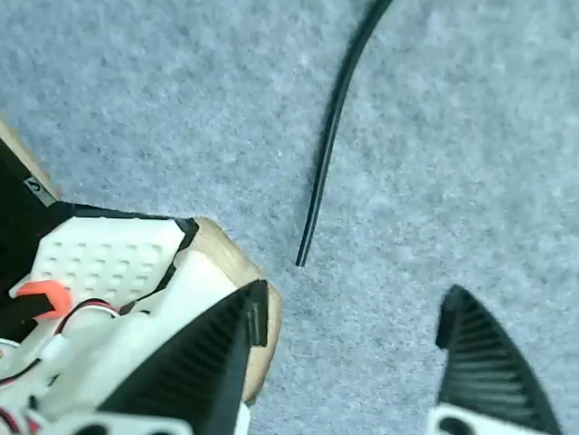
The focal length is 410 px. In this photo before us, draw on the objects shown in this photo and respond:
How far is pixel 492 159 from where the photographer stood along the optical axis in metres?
0.158

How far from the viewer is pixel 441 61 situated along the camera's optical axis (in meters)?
0.143

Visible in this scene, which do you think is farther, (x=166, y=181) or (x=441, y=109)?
(x=166, y=181)

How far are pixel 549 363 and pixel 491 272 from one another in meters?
0.067

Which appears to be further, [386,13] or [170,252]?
[170,252]

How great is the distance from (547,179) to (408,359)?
0.357 ft

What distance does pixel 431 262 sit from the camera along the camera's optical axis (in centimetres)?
18.3

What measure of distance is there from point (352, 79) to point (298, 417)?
7.40 inches

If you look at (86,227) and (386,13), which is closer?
(386,13)

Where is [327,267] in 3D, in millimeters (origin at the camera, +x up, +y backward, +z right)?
(-23, -188, 13)

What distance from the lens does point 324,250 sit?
18.4cm

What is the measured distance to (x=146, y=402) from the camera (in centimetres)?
8.0

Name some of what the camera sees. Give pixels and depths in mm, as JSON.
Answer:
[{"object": "thin black lead", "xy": [329, 136], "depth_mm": 158}]

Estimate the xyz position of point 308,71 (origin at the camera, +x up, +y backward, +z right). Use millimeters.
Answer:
(53, -148, 4)

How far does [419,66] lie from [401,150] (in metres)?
0.031

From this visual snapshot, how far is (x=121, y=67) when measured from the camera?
152 mm

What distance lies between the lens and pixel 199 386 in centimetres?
8.6

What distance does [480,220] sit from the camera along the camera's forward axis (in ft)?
0.562
